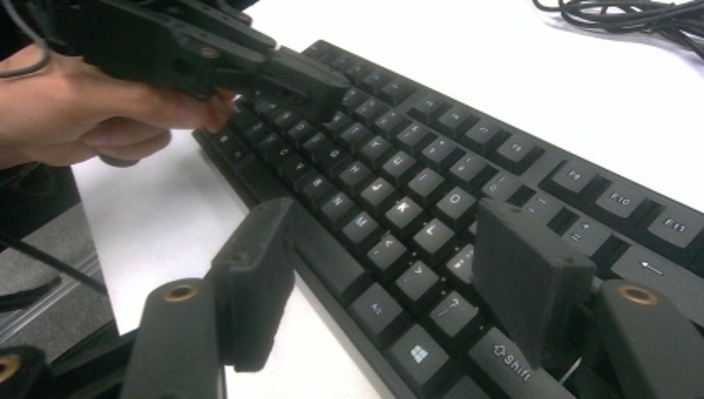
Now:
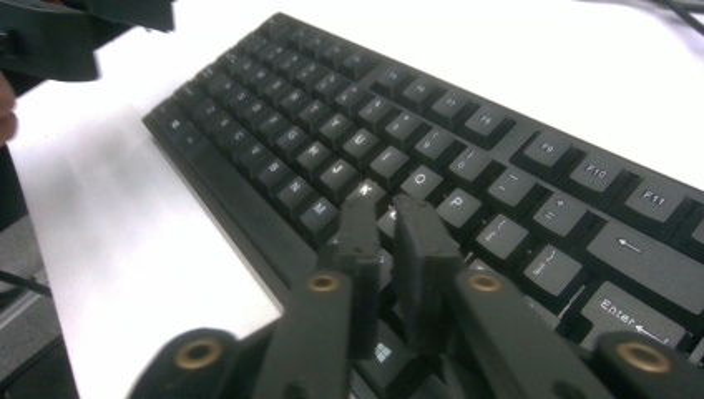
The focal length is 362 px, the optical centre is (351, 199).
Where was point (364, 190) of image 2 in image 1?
[402, 207]
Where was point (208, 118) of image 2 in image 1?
[254, 135]
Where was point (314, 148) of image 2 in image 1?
[355, 167]
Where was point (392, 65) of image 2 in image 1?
[428, 93]
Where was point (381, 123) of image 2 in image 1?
[418, 147]
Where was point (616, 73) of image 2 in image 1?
[640, 108]
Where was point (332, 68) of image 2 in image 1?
[372, 94]
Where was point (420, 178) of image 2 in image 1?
[455, 198]
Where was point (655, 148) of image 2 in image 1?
[677, 180]
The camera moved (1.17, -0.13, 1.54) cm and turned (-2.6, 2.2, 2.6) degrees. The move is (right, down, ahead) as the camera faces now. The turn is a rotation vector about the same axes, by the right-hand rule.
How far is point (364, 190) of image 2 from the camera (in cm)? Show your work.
In image 1: (402, 207)
Lens distortion: small
With the camera's turn undone = (402, 207) rotated by (2.6, -2.2, -2.6) degrees = (388, 189)
Parallax in x = 388 - 364 = 24 px
Pixels from centre = 388 - 351 = 37 px
Depth = (focal length * move right - pixels from centre * move ahead) / parallax = (362 * 1.17 - 37 * 1.54) / 24 = (423.54 - 56.98) / 24 = 366.56 / 24 = 15.3 cm
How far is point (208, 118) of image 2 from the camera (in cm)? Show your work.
In image 1: (254, 135)
Lens distortion: small
With the camera's turn undone = (254, 135) rotated by (2.6, -2.2, -2.6) degrees = (235, 122)
Parallax in x = 235 - 208 = 27 px
Pixels from centre = 235 - 351 = -116 px
Depth = (focal length * move right - pixels from centre * move ahead) / parallax = (362 * 1.17 - (-116) * 1.54) / 27 = (423.54 - (-178.64)) / 27 = 602.18 / 27 = 22.3 cm
